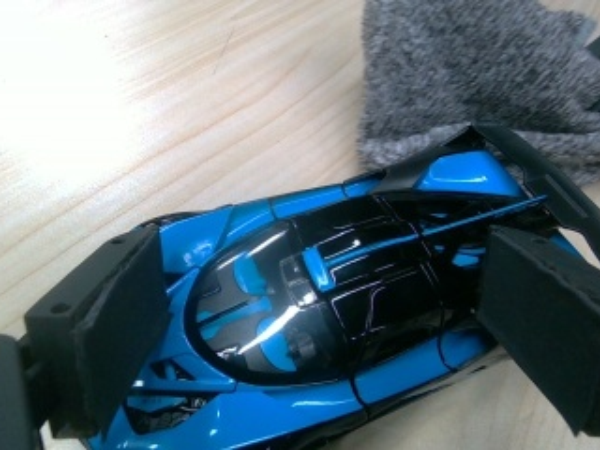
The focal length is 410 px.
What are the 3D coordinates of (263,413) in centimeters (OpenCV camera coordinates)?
(-0.8, 4.0, 8.6)

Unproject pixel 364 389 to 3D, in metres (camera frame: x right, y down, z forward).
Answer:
(0.014, 0.037, 0.092)

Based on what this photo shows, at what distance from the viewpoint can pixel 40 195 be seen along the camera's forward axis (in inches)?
5.41

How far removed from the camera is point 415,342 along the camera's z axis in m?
0.10

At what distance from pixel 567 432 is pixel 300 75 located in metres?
0.17

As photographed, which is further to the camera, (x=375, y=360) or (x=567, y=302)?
(x=375, y=360)

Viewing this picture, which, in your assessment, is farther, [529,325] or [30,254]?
[30,254]

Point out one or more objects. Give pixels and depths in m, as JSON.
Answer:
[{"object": "grey cloth", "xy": [486, 79], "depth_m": 0.162}, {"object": "toy car", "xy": [327, 310], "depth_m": 0.093}]

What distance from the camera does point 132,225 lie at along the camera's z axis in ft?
0.45

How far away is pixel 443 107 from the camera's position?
0.17 metres

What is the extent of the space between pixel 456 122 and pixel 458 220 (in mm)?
75

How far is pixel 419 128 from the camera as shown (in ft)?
0.56

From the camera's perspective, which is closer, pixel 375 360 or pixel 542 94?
pixel 375 360

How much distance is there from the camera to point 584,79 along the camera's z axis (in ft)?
0.52

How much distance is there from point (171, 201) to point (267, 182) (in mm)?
36

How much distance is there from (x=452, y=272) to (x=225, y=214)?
6.2 cm

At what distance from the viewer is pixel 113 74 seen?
18.0 cm

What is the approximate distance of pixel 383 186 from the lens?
0.408 feet
